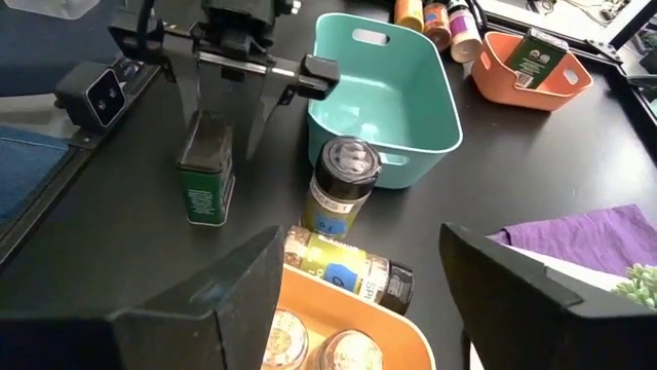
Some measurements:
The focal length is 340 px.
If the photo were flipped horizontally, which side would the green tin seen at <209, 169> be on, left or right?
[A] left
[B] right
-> B
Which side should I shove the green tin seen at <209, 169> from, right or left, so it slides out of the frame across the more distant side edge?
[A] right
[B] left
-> B
